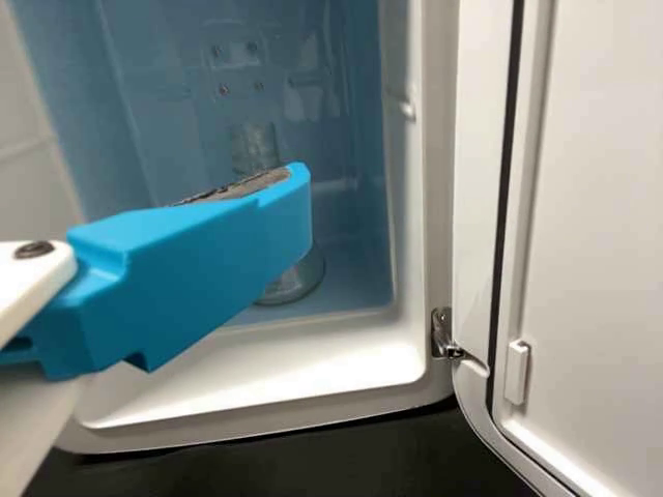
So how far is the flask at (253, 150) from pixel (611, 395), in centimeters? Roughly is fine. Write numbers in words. thirty-three centimetres
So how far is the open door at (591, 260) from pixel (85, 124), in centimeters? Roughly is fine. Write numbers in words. thirty-two centimetres
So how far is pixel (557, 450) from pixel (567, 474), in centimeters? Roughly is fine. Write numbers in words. one centimetre
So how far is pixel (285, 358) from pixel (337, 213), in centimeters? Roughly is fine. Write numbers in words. eighteen centimetres
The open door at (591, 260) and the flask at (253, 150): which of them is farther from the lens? the flask
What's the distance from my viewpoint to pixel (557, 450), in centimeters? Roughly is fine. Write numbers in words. twenty-one centimetres
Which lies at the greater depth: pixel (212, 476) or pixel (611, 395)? pixel (212, 476)
